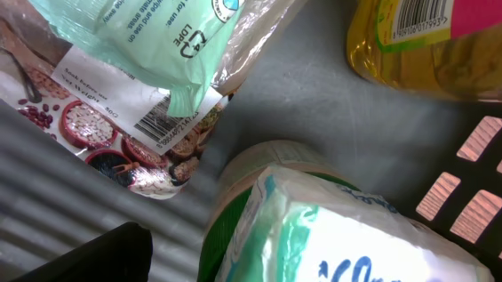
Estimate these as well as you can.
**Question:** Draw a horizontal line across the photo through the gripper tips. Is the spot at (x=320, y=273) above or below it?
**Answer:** below

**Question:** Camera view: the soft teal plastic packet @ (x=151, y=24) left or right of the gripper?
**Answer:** left

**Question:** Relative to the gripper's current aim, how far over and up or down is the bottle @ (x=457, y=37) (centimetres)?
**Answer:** 4.9 cm right and 6.2 cm up

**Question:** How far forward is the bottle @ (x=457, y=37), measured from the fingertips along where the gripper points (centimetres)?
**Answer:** roughly 1.3 cm

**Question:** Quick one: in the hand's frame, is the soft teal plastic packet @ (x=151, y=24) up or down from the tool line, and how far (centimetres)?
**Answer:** 6.5 cm up

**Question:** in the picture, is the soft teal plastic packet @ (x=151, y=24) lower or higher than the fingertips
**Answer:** higher

